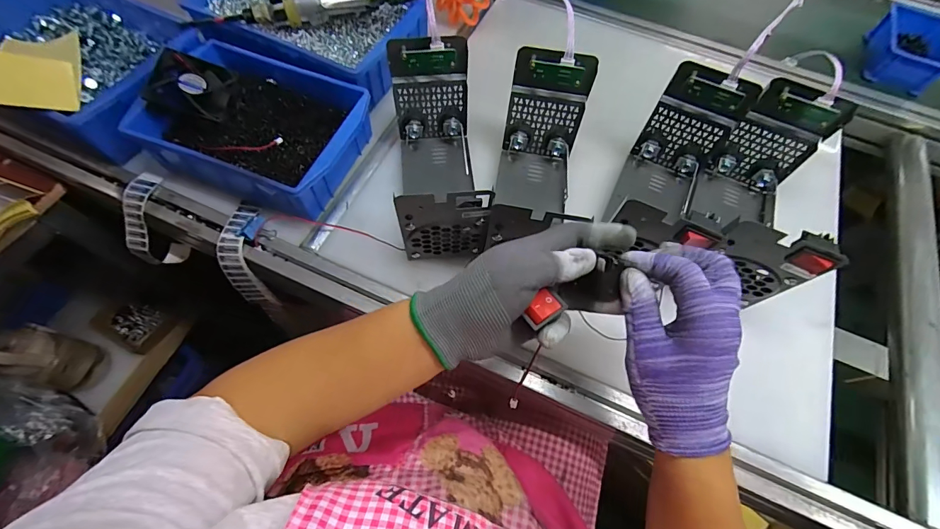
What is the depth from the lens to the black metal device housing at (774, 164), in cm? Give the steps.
Opposite edges: (774, 78), (774, 295)
Physical span across the view ≈ 25.2 cm
Span in pixels = 295 - 78 = 217 px
Focal length ≈ 400 px
Distance from the camera = focal length * physical span / span in pixels = 400 * 25.2 / 217 = 46.5 cm
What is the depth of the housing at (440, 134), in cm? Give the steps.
Opposite edges: (442, 36), (452, 257)
Physical span across the view ≈ 26.1 cm
Span in pixels = sqrt((452 - 442)^2 + (257 - 36)^2) = 221 px
Distance from the camera = focal length * physical span / span in pixels = 400 * 26.1 / 221 = 47.2 cm
